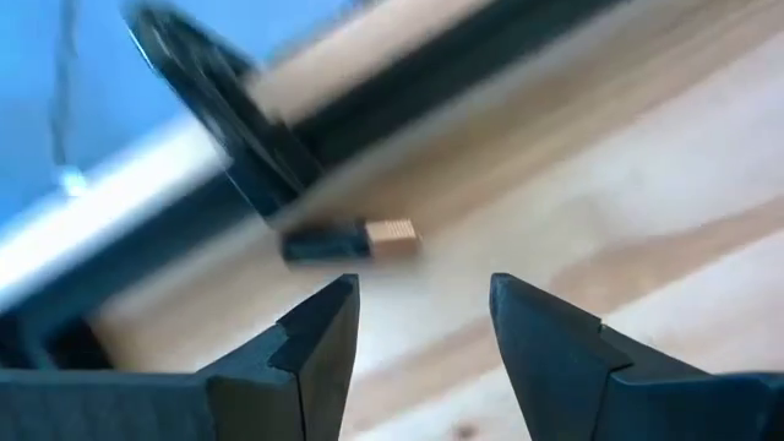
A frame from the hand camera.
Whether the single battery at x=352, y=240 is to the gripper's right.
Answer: nope
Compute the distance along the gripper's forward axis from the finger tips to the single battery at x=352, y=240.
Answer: Roughly 1.2 inches.
